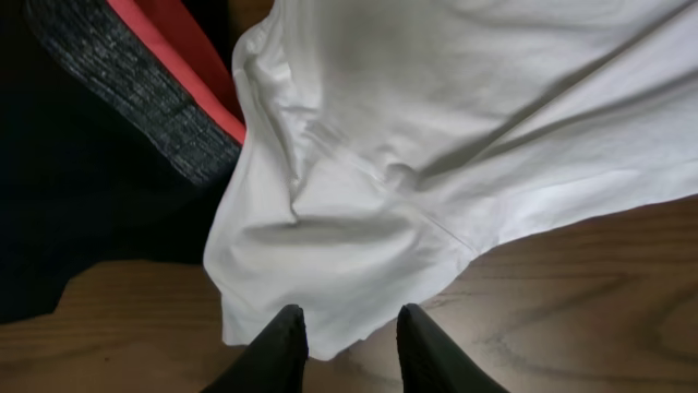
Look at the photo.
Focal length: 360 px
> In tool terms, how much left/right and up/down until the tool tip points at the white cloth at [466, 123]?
74 millimeters to the right, 14 millimeters up
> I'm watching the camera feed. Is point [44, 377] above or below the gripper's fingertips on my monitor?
below
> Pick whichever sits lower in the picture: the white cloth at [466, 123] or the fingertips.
the fingertips
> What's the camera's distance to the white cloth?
230 millimeters
